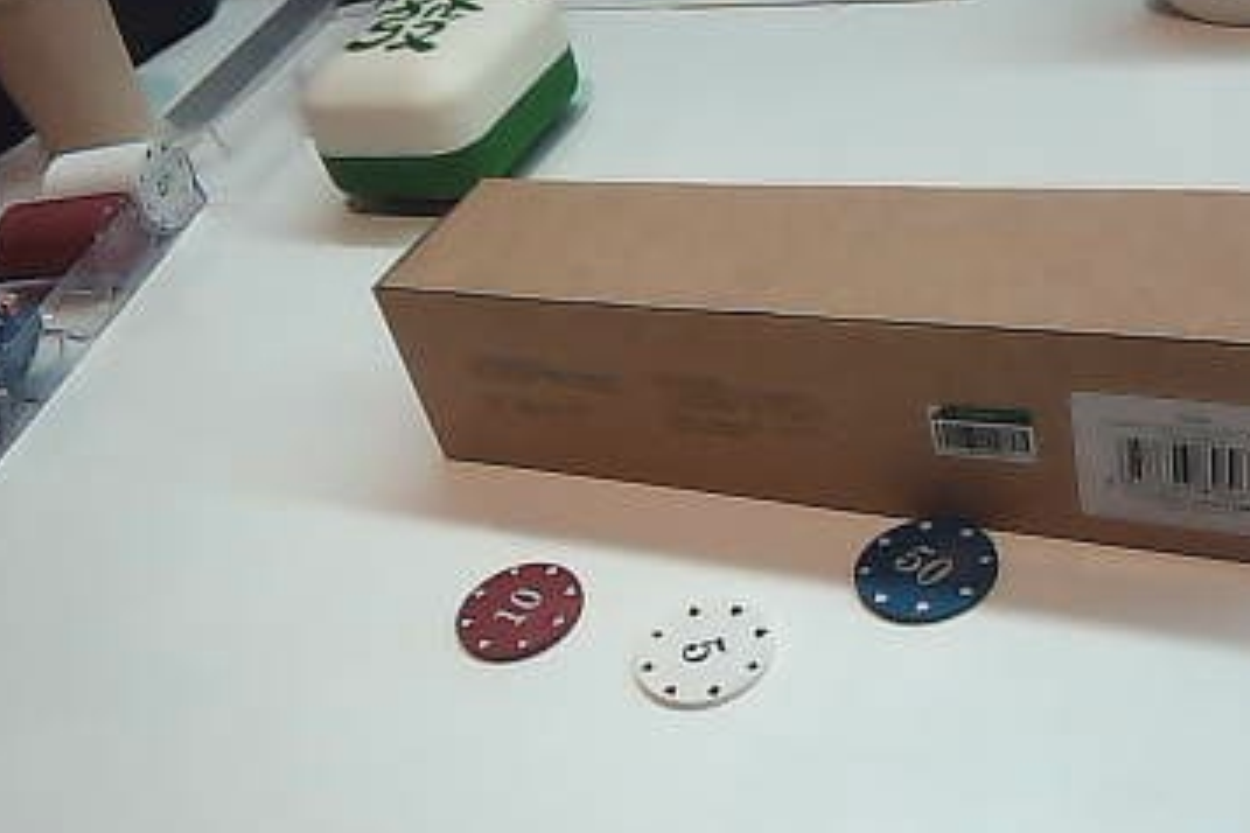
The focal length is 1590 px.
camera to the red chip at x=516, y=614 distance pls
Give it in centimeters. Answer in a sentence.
From the viewpoint of this photo, the red chip at x=516, y=614 is 46.2 centimeters away.
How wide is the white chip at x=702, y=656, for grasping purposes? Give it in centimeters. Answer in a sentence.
Width-wise, the white chip at x=702, y=656 comes in at 3.8 centimeters.
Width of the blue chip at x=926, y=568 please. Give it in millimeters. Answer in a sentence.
Side to side, the width of the blue chip at x=926, y=568 is about 39 millimeters.
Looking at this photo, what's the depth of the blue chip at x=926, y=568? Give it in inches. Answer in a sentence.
The blue chip at x=926, y=568 appears at a camera distance of 16.9 inches.
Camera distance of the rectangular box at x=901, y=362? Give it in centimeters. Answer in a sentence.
Measured from the camera, the rectangular box at x=901, y=362 is 41.0 centimeters away.
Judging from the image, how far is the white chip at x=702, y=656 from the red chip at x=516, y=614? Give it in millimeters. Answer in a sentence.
Going straight from the white chip at x=702, y=656 to the red chip at x=516, y=614 covers 64 millimeters.
